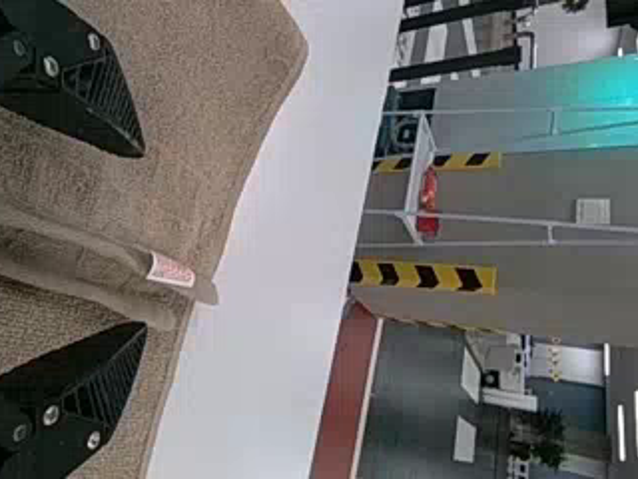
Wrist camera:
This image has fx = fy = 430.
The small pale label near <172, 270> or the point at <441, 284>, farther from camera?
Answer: The point at <441, 284>
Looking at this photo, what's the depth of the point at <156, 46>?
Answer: 0.7 ft
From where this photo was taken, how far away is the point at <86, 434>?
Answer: 0.5 ft
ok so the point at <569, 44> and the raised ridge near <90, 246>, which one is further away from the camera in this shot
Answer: The point at <569, 44>
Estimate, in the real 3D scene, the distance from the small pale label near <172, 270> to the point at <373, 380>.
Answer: 9.8 ft
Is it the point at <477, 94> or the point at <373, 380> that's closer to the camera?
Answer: The point at <477, 94>
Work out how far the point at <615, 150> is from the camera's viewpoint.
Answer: 6.3 ft
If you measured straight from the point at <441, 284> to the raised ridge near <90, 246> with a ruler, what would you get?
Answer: 6.5 ft
